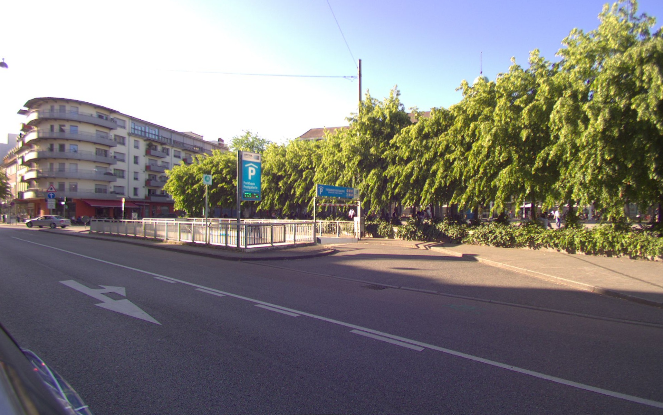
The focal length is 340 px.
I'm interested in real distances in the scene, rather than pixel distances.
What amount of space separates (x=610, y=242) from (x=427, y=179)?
7.76m

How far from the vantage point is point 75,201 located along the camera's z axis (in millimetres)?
52421

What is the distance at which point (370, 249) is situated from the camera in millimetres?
15341

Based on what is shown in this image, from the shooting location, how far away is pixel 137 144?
6307 centimetres

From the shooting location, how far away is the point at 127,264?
35.7 feet

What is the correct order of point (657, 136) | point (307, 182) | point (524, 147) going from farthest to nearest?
point (307, 182)
point (524, 147)
point (657, 136)

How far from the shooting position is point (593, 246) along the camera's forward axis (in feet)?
38.0

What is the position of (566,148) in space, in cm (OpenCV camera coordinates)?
(837, -194, 1203)

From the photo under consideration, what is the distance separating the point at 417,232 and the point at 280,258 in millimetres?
8701

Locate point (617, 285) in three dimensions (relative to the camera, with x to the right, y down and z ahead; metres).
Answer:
(6.15, 1.61, 7.27)

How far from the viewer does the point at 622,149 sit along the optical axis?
10144 mm

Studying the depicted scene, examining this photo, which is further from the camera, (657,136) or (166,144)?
(166,144)

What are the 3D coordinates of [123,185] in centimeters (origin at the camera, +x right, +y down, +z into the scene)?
(-3504, -341, 5955)

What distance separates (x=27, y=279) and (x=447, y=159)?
15274 millimetres

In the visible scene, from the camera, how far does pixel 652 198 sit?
10.7 metres

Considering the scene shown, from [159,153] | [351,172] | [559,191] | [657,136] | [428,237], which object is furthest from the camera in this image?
[159,153]

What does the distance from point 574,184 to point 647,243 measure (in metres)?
2.57

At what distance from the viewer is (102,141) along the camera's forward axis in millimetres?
54483

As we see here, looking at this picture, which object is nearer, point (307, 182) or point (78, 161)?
point (307, 182)

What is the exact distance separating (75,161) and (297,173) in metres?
44.0

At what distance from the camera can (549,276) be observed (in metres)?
8.39

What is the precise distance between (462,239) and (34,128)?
227 ft

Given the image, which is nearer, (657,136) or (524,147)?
(657,136)
